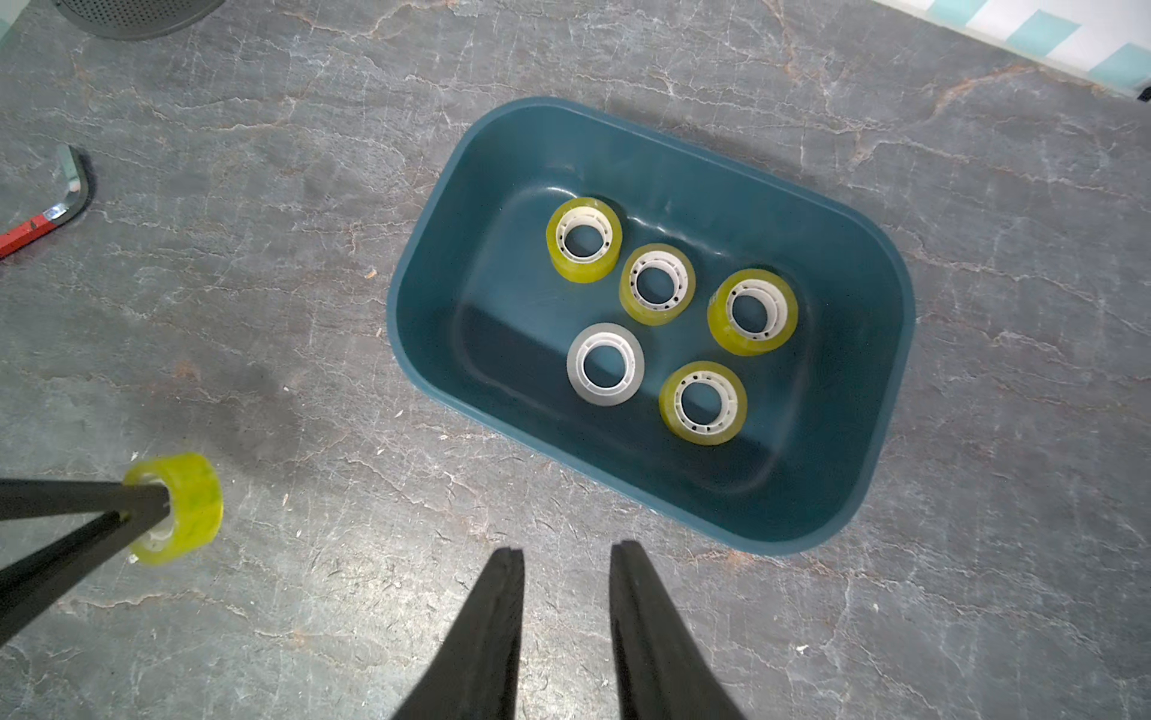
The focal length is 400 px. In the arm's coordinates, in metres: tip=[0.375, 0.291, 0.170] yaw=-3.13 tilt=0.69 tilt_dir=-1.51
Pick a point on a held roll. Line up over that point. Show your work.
Held roll: pixel (193, 498)
Where the gripper would land: (579, 499)
Error right in the image ~ -0.197 m
Error up in the image ~ 0.003 m
Image right, in the arm's axes = (cos(yaw), sin(yaw)) = (cos(-3.13), sin(-3.13)) = (-1.000, -0.012)
Image up, in the arm's axes = (-sin(yaw), cos(yaw)) = (0.012, -1.000)
Move = error right * image right + error up * image up = -0.197 * (-1.000, -0.012) + 0.003 * (0.012, -1.000) = (0.197, -0.001) m
Target = tip + move = (0.375, 0.291) + (0.197, -0.001) = (0.572, 0.290) m
Distance to move = sqrt(0.197**2 + (-0.001)**2) = 0.197 m
Lined up to begin with (within 0.02 m)? 0.197 >= 0.02, so no
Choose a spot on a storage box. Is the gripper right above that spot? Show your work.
Storage box: pixel (424, 268)
Where the gripper would land: (579, 499)
Error right in the image ~ -0.085 m
Error up in the image ~ 0.119 m
Image right, in the arm's axes = (cos(yaw), sin(yaw)) = (cos(-3.13), sin(-3.13)) = (-1.000, -0.012)
Image up, in the arm's axes = (-sin(yaw), cos(yaw)) = (0.012, -1.000)
Move = error right * image right + error up * image up = -0.085 * (-1.000, -0.012) + 0.119 * (0.012, -1.000) = (0.086, -0.118) m
Target = tip + move = (0.375, 0.291) + (0.086, -0.118) = (0.461, 0.173) m
Distance to move = sqrt(0.086**2 + (-0.118)**2) = 0.146 m
Lined up (within 0.02 m)? 0.146 >= 0.02, so no
